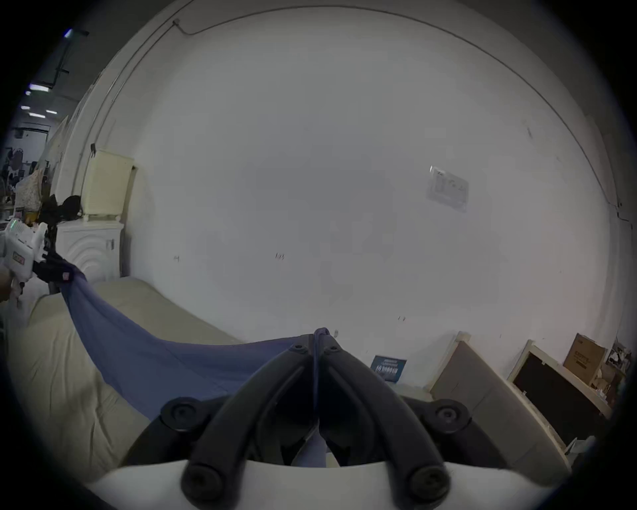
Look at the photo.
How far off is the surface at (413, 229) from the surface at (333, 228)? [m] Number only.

0.350

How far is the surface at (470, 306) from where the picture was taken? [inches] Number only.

28.4

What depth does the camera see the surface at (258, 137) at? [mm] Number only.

789

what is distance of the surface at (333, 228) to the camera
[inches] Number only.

30.8

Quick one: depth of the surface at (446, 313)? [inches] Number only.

29.3

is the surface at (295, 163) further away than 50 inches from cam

No

